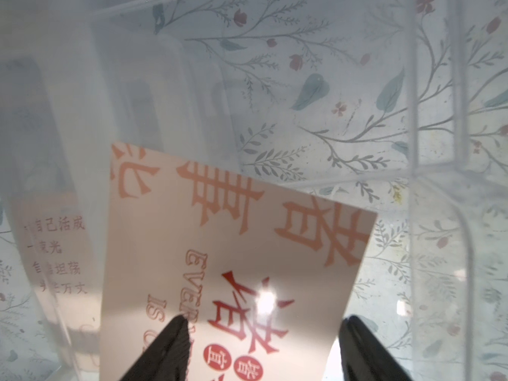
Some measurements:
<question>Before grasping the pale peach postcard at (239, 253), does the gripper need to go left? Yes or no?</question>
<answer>Yes</answer>
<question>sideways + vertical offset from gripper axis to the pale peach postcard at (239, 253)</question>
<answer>1.1 cm to the left, 2.5 cm up</answer>
